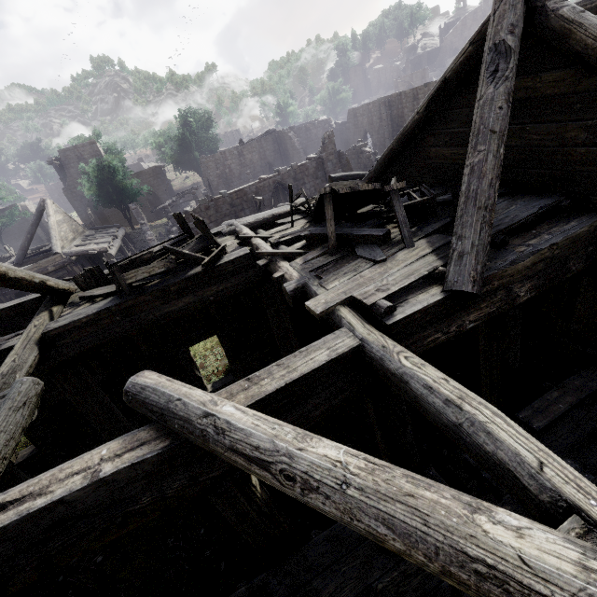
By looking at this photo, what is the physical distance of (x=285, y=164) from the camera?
40156 mm

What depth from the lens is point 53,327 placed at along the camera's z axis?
576 cm

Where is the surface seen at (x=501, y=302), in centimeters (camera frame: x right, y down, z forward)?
(287, 6, 423)

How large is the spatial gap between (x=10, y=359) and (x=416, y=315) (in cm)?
658

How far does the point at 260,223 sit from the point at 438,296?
6075 millimetres

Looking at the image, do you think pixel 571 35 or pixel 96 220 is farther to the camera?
pixel 96 220

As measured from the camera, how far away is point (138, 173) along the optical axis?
3891cm

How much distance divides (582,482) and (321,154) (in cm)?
2276

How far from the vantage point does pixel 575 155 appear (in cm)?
465

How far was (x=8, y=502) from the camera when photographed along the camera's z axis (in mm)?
2797

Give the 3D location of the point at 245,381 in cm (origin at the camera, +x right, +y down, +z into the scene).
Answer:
(-60, 96, 342)

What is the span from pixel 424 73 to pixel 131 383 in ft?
232

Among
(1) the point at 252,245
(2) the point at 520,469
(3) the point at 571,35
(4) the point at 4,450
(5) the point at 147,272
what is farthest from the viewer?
(1) the point at 252,245

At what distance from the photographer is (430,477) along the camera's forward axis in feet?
16.3

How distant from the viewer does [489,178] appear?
382 cm

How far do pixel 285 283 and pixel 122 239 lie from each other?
2749 cm

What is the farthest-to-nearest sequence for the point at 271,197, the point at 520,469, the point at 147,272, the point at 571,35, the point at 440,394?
the point at 271,197 → the point at 147,272 → the point at 571,35 → the point at 440,394 → the point at 520,469

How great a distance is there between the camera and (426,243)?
470 cm

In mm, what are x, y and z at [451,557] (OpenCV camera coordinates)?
(780, 1315, 1517)

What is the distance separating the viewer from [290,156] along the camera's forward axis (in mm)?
38188

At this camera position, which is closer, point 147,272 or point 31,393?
point 31,393

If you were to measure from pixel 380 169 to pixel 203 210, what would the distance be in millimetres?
13793

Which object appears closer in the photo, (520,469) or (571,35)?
(520,469)
